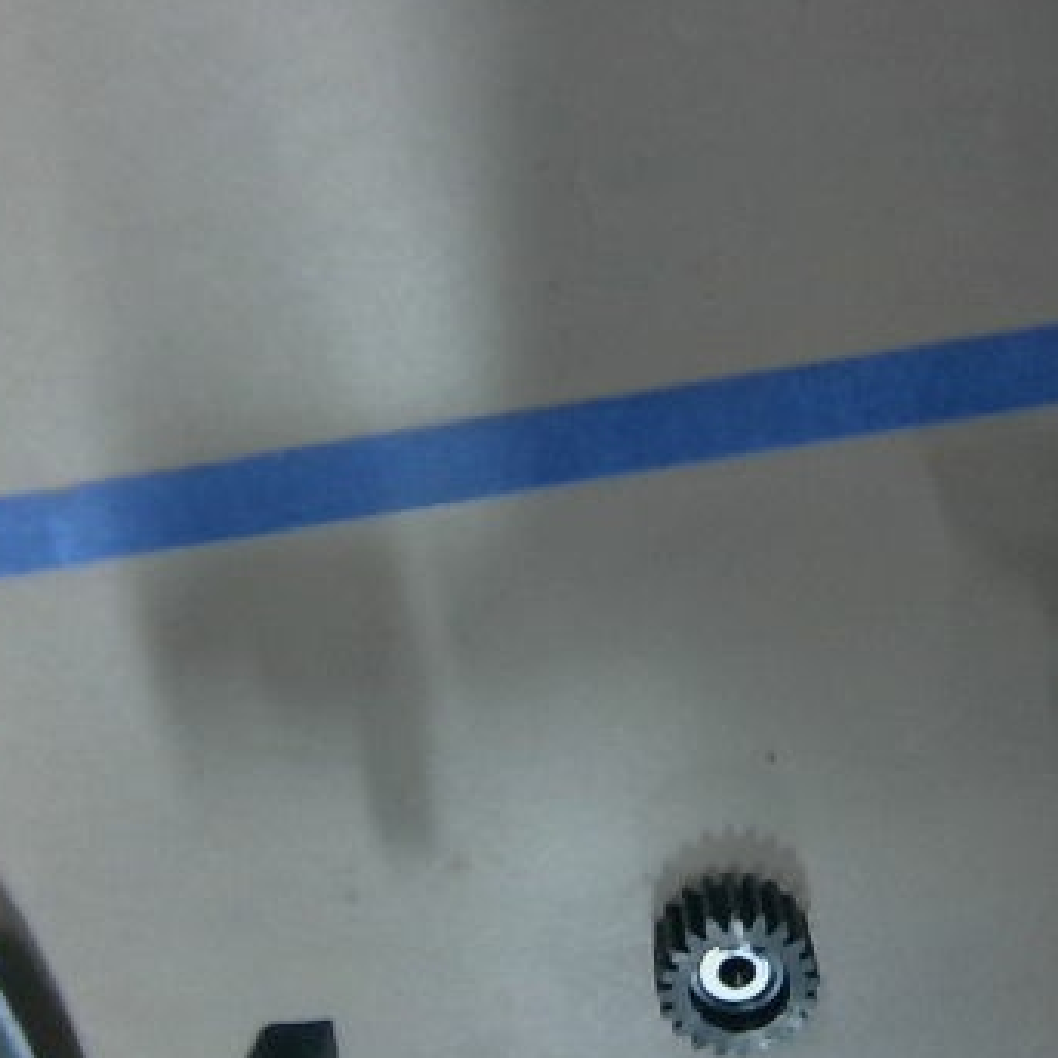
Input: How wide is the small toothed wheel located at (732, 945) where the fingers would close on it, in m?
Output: around 0.021 meters
